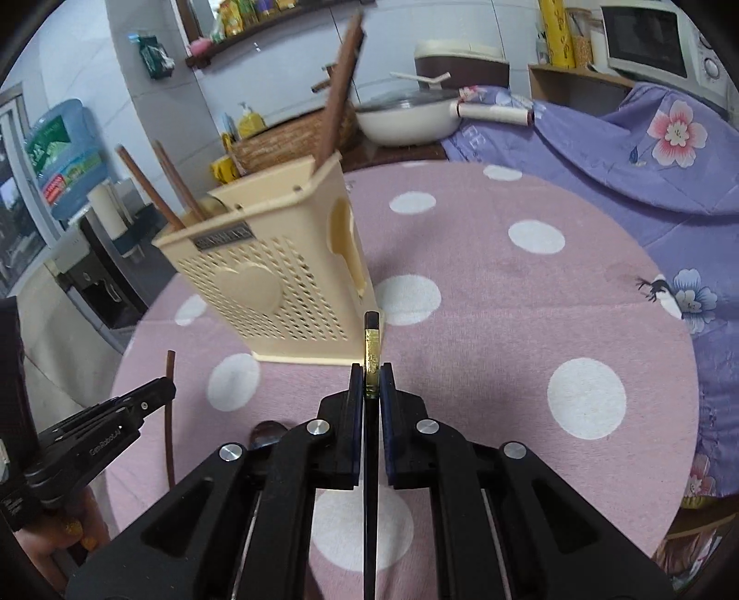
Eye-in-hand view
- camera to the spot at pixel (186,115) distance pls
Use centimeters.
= 72.3
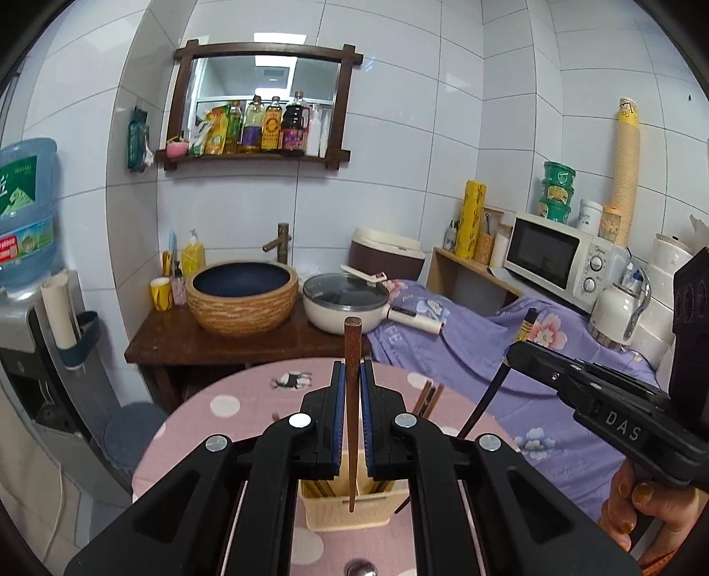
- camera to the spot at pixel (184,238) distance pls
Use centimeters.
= 94.6
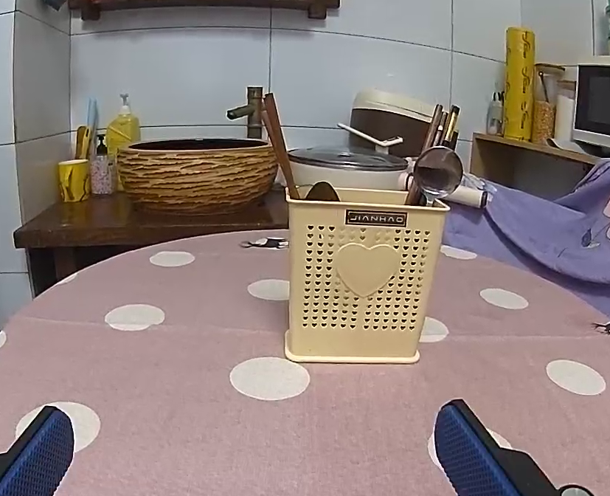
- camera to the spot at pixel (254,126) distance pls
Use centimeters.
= 122.7
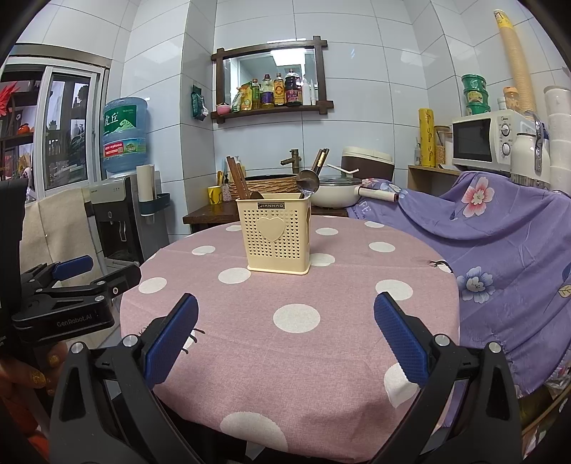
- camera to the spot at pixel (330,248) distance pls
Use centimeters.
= 55.6
